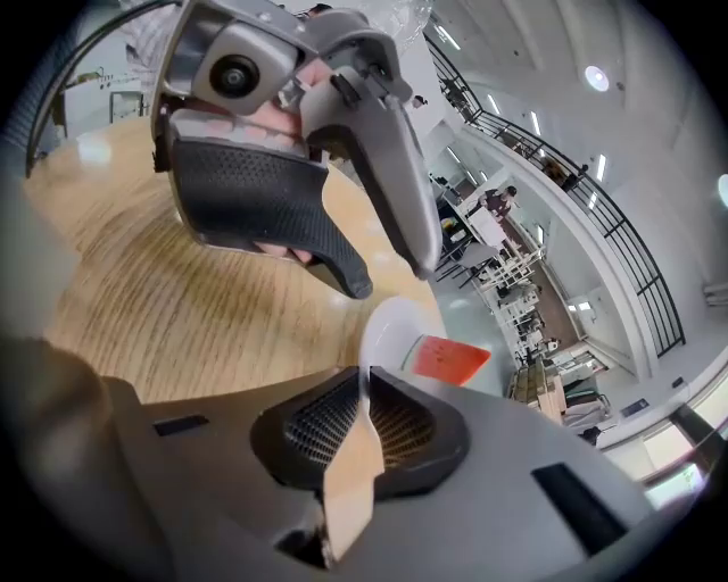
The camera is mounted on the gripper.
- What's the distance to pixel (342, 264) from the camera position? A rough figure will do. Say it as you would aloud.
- Eleven centimetres.
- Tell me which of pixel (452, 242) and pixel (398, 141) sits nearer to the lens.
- Pixel (398, 141).
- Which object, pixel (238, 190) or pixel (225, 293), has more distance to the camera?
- Pixel (225, 293).
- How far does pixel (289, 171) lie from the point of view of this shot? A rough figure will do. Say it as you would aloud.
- Eight centimetres.
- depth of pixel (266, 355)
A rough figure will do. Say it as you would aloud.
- Nine centimetres.
